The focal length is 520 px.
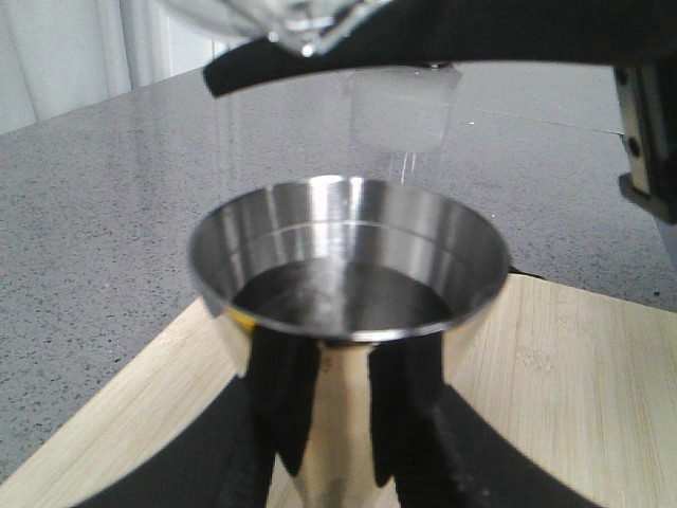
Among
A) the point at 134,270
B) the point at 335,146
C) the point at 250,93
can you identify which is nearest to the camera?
the point at 134,270

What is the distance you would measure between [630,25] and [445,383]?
0.185 ft

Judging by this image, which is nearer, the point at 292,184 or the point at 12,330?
the point at 292,184

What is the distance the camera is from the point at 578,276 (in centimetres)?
39.2

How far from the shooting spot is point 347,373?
6.2 centimetres

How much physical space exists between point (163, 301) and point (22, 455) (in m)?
0.115

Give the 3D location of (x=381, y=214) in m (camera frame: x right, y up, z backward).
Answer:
(0.008, 0.003, -0.095)

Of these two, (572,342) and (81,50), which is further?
(81,50)

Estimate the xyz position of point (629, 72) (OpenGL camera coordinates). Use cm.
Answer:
(5.0, 2.8, -9.1)

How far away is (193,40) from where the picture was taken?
0.809 meters

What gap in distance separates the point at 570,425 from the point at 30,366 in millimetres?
267

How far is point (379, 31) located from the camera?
0.079m

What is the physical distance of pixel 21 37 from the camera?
54.3 cm

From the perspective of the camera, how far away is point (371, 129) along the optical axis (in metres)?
0.644

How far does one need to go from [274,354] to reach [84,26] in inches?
25.94

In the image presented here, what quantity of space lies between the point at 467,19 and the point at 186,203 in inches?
15.36

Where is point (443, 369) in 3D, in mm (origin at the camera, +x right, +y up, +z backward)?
(14, -19, -72)

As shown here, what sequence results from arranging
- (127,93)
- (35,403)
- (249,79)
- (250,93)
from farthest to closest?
(250,93) → (127,93) → (35,403) → (249,79)

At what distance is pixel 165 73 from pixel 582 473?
28.83 inches

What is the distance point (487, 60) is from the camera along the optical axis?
0.257 feet

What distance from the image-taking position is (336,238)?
9.7cm

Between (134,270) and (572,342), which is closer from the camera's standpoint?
(572,342)

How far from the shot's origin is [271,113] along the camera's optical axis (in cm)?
66.8
